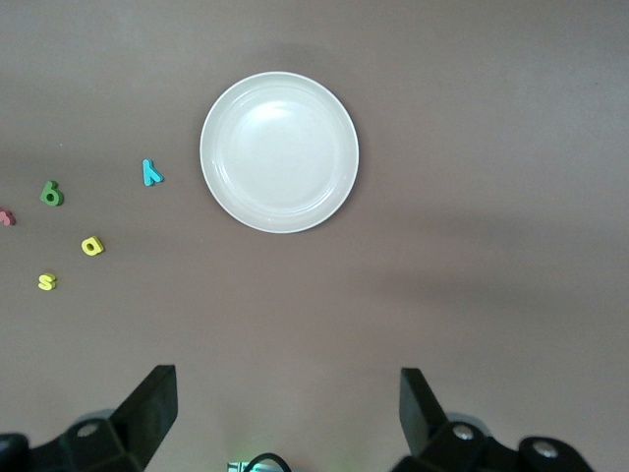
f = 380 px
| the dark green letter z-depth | 520 mm |
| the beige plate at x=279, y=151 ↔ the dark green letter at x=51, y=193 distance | 323 mm |
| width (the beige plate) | 199 mm |
